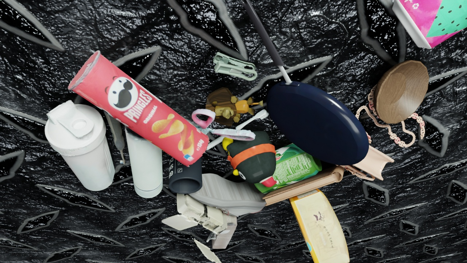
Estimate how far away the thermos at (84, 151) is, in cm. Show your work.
Opposite edges: (51, 110), (111, 183)
True size parallel to the image plane ≈ 18.0 cm
Apparent size = √((111 − 51)² + (183 − 110)²) = 94 px
Focal length ≈ 330 px
Depth = focal length × true size ÷ apparent size = 330 × 18.0 ÷ 94 = 63.2 cm
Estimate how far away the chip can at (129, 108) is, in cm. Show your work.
Opposite edges: (81, 66), (198, 159)
True size parallel to the image plane ≈ 24.6 cm
Apparent size = √((198 − 81)² + (159 − 66)²) = 149 px
Depth = focal length × true size ÷ apparent size = 330 × 24.6 ÷ 149 = 54.5 cm
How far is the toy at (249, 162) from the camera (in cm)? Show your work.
Opposite edges: (254, 131), (254, 183)
True size parallel to the image plane ≈ 10.7 cm
Apparent size = 183 − 131 = 52 px
Depth = focal length × true size ÷ apparent size = 330 × 10.7 ÷ 52 = 67.9 cm
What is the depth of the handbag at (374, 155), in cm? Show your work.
Opposite edges: (415, 112), (370, 180)
True size parallel to the image plane ≈ 17.2 cm
Apparent size = √((415 − 370)² + (180 − 112)²) = 82 px
Depth = focal length × true size ÷ apparent size = 330 × 17.2 ÷ 82 = 69.2 cm
